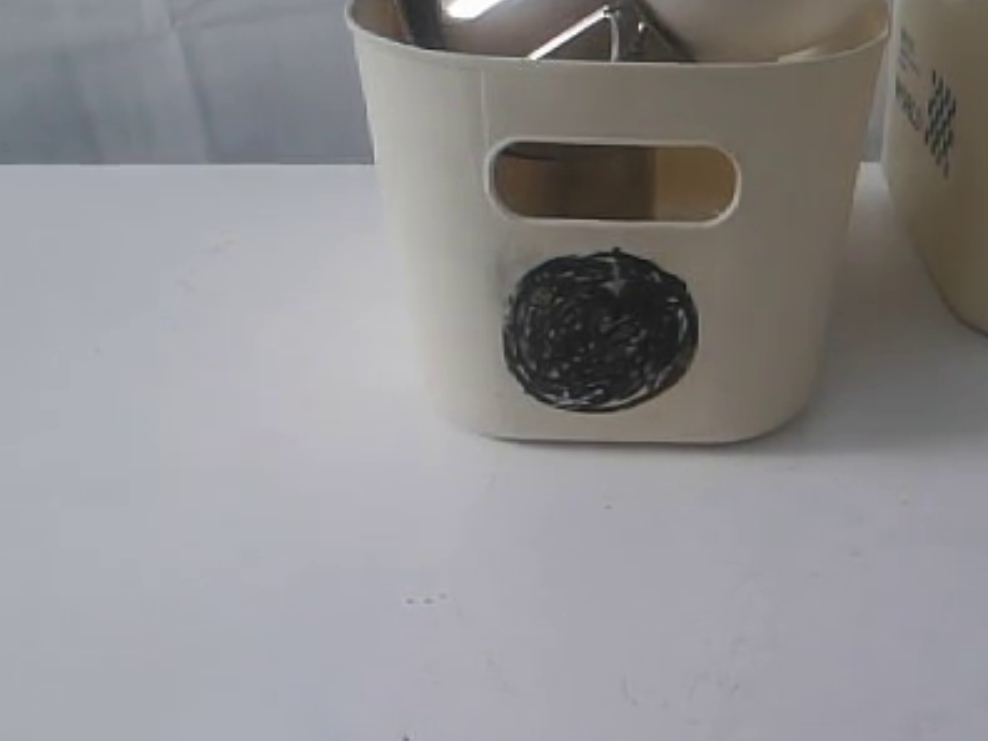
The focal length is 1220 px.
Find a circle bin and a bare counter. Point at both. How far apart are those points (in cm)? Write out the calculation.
Circle bin: pixel (789, 365), depth ≈ 44.3 cm
Bare counter: pixel (140, 617), depth ≈ 37.6 cm
Offset in the image plane ≈ 22.4 cm
Depth offset = 44.3 - 37.6 = 6.7 cm
Distance = √(offset in the image plane² + depth offset²) = √(22.4² + 6.7²) = 23.4 cm
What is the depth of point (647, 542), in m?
0.413
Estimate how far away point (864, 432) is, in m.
0.473
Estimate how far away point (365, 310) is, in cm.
54.9
